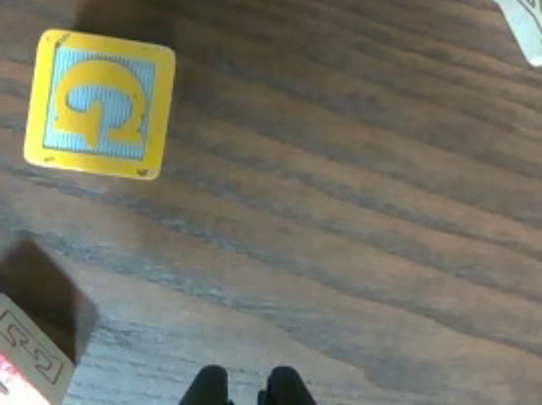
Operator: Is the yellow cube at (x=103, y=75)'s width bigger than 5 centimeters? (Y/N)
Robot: N.
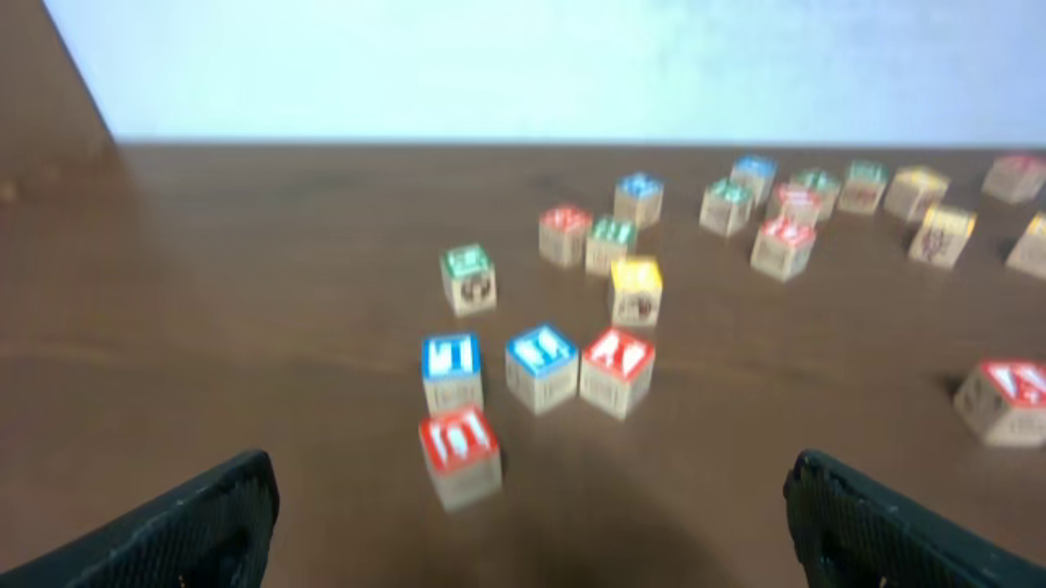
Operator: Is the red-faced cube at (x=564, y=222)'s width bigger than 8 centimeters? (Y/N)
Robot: N.
